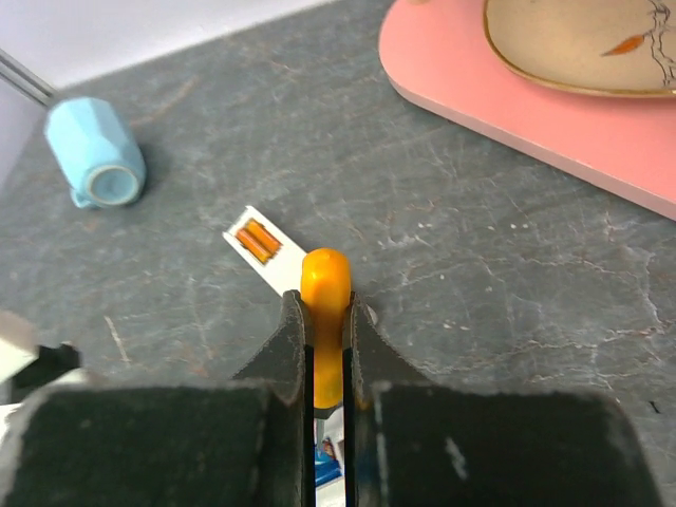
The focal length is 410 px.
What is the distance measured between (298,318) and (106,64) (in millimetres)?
691

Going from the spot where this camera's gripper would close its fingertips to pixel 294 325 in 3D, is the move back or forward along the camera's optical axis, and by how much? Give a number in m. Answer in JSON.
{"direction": "back", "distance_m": 0.032}

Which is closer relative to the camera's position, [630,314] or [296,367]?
[296,367]

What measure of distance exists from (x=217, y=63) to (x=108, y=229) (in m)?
0.235

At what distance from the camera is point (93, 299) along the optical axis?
409 mm

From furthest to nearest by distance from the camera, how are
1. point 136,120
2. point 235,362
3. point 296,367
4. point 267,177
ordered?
point 136,120
point 267,177
point 235,362
point 296,367

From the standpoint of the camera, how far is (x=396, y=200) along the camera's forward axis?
12.15 inches

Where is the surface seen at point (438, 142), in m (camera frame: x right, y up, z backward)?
(0.079, 0.086, -0.315)

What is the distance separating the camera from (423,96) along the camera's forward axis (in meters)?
0.304

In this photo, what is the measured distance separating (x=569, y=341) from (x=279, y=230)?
20.6 centimetres

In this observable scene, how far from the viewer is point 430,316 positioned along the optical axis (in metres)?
0.262

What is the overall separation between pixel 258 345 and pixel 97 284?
0.218 metres

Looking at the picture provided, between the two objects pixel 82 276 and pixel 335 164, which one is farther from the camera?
pixel 82 276

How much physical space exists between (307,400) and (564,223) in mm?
213

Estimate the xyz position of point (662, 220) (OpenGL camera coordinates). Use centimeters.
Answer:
(18.3, 1.9, -22.9)

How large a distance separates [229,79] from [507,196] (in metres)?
0.348

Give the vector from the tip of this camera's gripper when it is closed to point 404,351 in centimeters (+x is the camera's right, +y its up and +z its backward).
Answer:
(4.5, -4.3, -11.0)

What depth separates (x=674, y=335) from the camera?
0.206 meters

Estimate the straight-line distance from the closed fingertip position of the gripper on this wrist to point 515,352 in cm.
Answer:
13.8

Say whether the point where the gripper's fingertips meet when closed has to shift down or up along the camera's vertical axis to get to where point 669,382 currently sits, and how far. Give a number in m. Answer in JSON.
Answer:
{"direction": "down", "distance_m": 0.045}

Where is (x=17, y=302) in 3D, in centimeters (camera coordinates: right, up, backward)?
(-36.2, -5.5, -46.4)

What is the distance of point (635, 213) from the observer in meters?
0.237

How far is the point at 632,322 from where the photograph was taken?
0.215 metres

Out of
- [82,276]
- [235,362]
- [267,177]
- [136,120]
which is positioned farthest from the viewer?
[136,120]

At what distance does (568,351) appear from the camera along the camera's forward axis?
0.222 meters

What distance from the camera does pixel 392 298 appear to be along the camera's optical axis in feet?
0.910

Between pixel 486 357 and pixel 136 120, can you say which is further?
pixel 136 120
